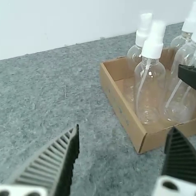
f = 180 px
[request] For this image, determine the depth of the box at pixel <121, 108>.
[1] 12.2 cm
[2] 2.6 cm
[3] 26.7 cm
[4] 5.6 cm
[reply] [3] 26.7 cm
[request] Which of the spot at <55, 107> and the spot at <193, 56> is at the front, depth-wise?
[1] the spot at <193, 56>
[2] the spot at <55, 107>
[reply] [1] the spot at <193, 56>
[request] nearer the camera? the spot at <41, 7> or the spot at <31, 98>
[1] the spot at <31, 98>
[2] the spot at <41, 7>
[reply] [1] the spot at <31, 98>
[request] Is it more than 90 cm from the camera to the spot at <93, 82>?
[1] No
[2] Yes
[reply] [1] No
